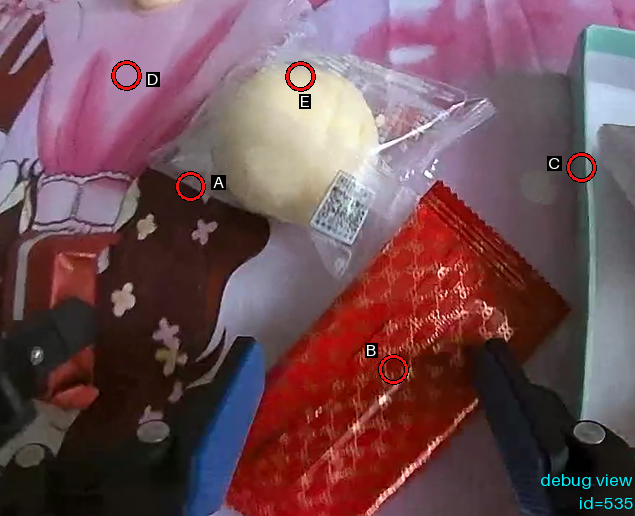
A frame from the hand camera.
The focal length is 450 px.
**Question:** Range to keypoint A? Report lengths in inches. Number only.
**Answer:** 6.8

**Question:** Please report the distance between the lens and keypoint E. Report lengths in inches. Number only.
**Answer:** 5.3

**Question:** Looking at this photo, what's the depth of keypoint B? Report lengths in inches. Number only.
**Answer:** 4.8

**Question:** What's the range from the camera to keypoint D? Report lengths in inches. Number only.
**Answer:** 8.0

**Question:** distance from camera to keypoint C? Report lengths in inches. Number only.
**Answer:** 4.8

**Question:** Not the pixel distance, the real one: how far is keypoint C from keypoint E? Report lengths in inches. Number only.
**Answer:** 3.8

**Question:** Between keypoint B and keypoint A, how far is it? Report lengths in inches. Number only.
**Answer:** 4.2

